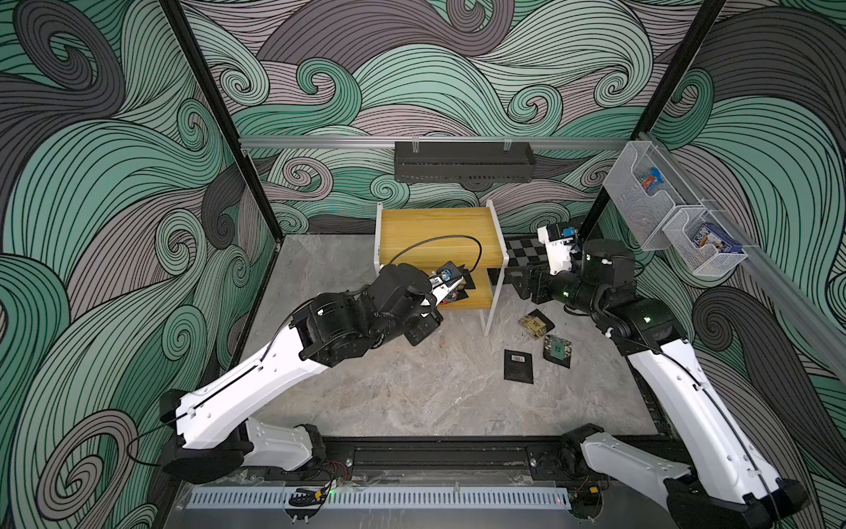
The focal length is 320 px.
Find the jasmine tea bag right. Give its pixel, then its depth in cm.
(558, 350), 92.9 cm
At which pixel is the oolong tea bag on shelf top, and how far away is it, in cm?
(533, 326), 97.6 cm
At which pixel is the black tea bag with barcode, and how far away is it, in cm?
(518, 366), 90.4 cm
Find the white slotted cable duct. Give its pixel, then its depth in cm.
(477, 496), 71.0 cm
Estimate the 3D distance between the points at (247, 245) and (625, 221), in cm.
116.1
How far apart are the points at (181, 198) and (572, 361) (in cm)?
110.9
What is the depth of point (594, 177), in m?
1.09
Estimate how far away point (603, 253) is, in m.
0.47
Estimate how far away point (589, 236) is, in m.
1.25
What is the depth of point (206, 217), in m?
0.86
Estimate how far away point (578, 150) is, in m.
1.02
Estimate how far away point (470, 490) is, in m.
0.72
